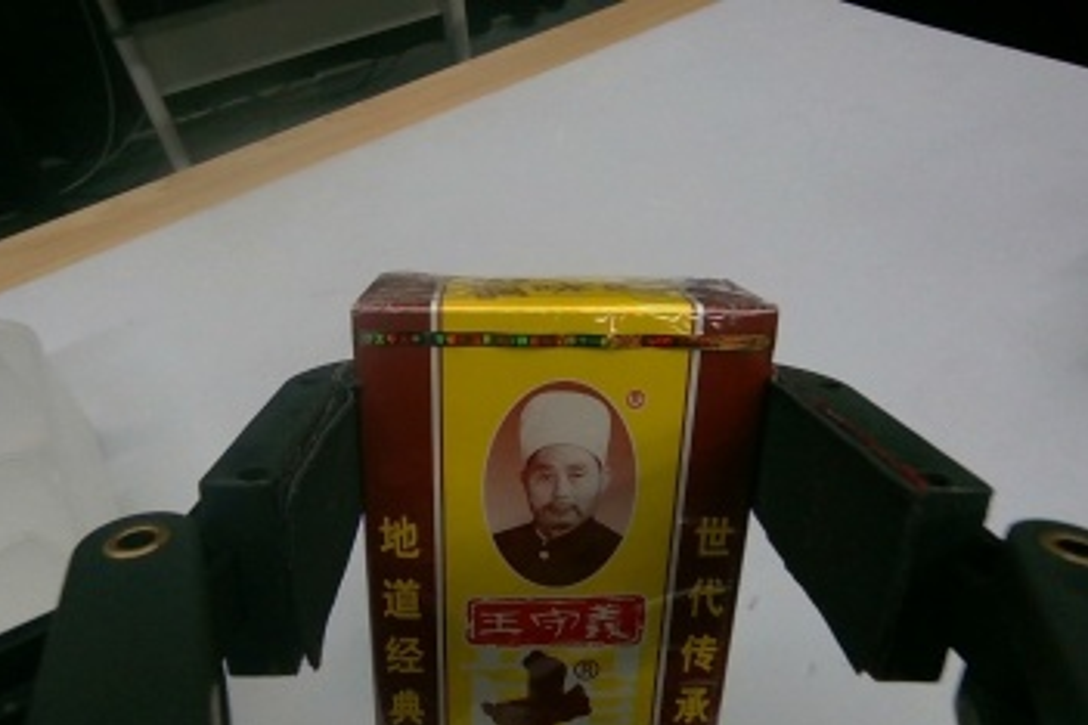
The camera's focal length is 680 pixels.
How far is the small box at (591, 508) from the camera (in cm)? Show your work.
Physical size: about 5.3 cm
Endpoints: (367, 508), (748, 508)
Size in the image = 748 - 367 = 381 px
Distance from the camera = focal length * physical size / size in the image = 680 * 5.3 / 381 = 9.5 cm
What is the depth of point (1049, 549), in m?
0.063
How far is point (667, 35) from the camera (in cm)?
46.1
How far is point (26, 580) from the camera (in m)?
0.174
